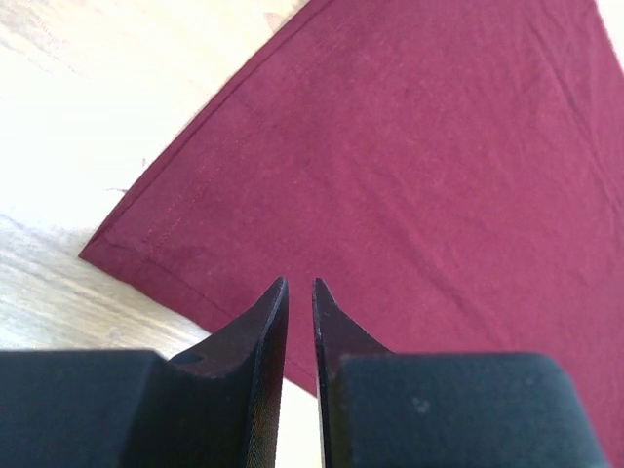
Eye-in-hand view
| the spot at (368, 321) camera depth | 249 millimeters. |
| 3D distance between the spot at (321, 222) and the spot at (46, 181) | 137 millimeters. |
| distance camera to the spot at (604, 432) | 423 millimeters. |
| the spot at (379, 19) to the spot at (48, 345) depth separation | 86 millimeters. |
| distance from camera to the spot at (46, 181) | 159 millimeters. |
| range to the spot at (583, 255) | 393 millimeters. |
| the spot at (321, 222) z-depth | 228 millimeters. |
